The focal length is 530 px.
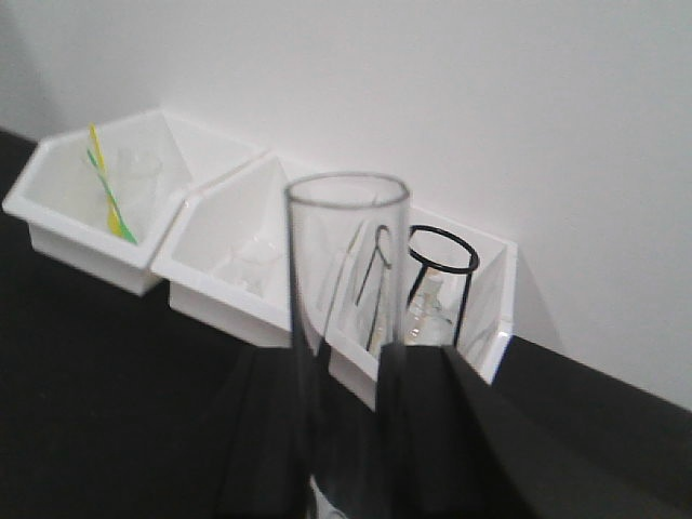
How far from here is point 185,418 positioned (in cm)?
42.2

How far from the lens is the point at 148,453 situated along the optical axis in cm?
39.1

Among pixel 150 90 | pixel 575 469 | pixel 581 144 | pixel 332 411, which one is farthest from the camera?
pixel 150 90

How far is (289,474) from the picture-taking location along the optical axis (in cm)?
7.7

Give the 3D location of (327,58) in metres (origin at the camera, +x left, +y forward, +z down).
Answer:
(0.020, 0.596, -0.202)

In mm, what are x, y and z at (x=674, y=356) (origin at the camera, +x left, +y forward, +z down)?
(-371, 611, 130)

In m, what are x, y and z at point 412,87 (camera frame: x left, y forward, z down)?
(-0.072, 0.581, -0.167)

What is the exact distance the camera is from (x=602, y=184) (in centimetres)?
56.4

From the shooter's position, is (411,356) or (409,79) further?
(409,79)

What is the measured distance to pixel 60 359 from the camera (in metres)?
0.440

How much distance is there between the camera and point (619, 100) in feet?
1.734

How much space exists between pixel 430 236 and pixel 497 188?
0.105 meters

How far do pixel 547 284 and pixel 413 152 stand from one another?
218 millimetres

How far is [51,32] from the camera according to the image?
0.685 meters

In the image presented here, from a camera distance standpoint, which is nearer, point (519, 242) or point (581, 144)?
point (581, 144)

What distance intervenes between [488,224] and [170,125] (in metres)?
0.406

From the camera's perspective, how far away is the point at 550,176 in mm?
576

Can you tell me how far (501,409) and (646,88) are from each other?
1.752ft

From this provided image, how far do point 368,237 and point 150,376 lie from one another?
0.400 m

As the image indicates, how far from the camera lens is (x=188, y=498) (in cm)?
6.7

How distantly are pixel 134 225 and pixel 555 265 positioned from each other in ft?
1.534

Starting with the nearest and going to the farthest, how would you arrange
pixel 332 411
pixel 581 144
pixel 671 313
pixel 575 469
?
pixel 575 469 → pixel 332 411 → pixel 581 144 → pixel 671 313

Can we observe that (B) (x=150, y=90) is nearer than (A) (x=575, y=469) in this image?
No
